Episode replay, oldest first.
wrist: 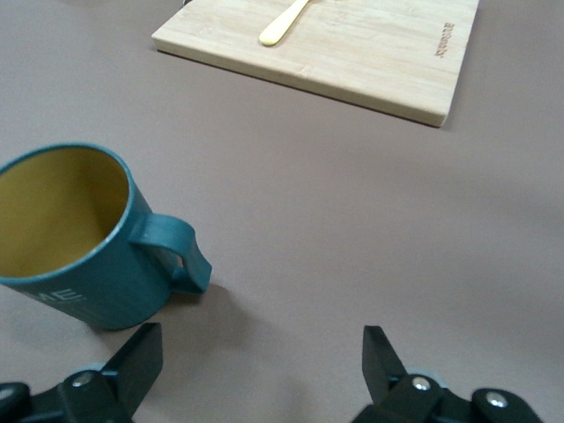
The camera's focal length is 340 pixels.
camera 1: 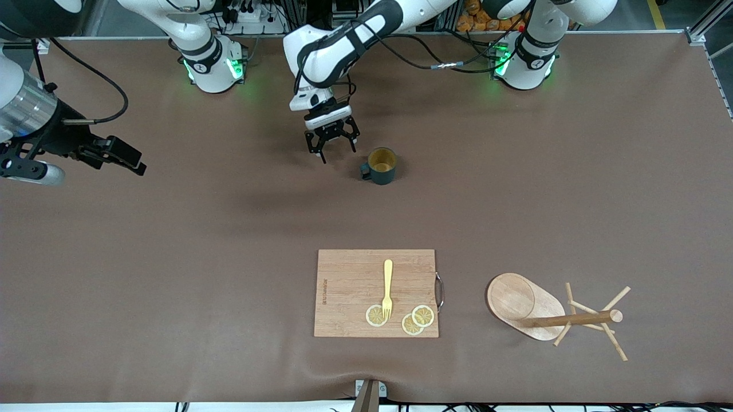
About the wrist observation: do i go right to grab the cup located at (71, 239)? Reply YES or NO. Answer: NO
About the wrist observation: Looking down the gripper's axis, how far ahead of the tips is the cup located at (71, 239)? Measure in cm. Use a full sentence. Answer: In the gripper's forward direction, the gap from the tips to the cup located at (71, 239) measures 6.8 centimeters.
